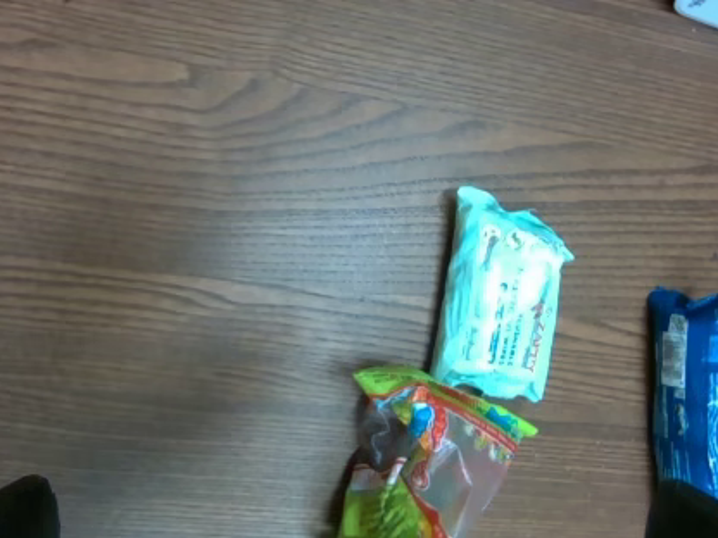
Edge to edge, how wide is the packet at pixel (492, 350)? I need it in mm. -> 69 mm
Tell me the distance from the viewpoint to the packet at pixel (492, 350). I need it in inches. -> 13.4 in
